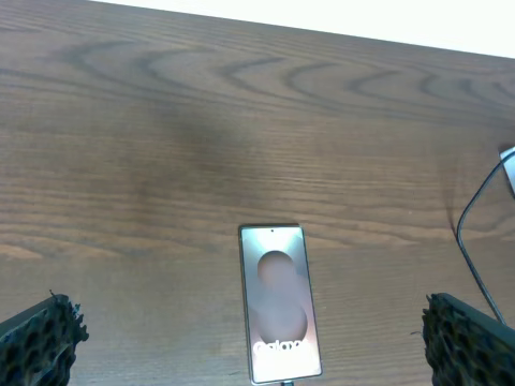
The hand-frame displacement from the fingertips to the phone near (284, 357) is forty-three millimetres to the right, two hundred thirty-eight millimetres down and one hundred seventy-seven millimetres forward.
